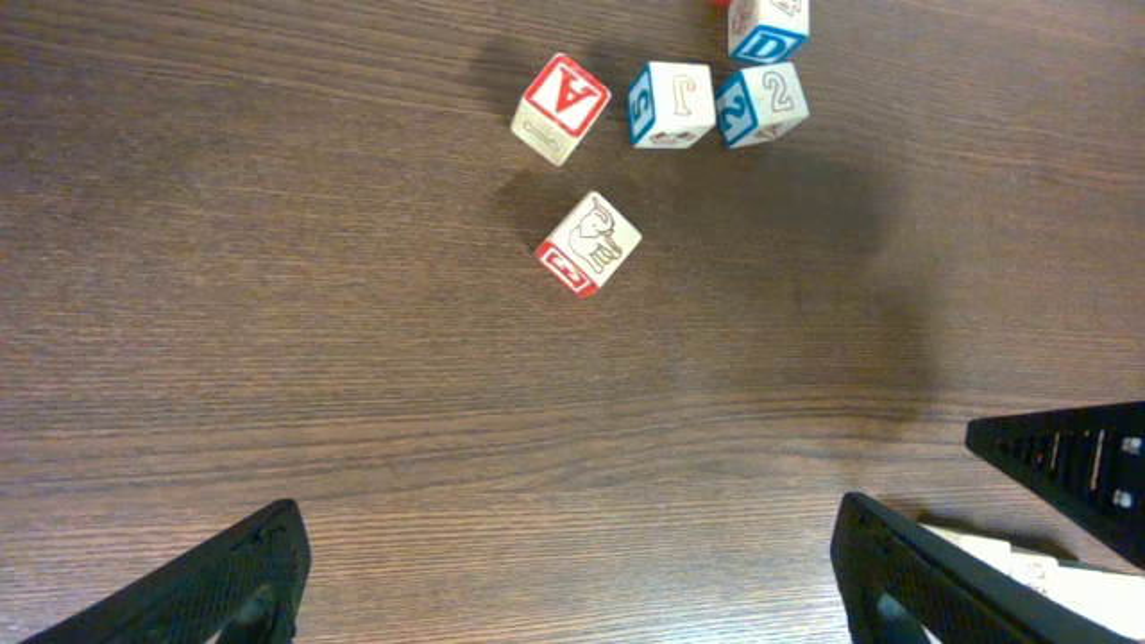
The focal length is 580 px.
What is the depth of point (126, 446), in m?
0.215
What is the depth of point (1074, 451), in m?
0.253
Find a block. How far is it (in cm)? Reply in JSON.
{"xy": [566, 97], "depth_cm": 24.9}
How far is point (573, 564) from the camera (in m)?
0.254
